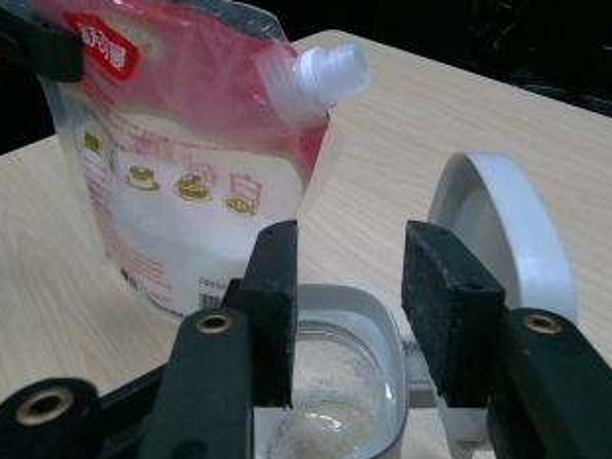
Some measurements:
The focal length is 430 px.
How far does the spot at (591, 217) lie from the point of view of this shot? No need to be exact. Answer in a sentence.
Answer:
From the lens, the spot at (591, 217) is about 35cm away.
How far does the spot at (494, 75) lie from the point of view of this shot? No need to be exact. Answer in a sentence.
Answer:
From the lens, the spot at (494, 75) is about 168cm away.
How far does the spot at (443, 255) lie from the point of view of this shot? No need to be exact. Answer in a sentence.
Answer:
From the lens, the spot at (443, 255) is about 8cm away.
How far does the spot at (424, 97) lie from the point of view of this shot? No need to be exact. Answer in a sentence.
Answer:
From the lens, the spot at (424, 97) is about 51cm away.
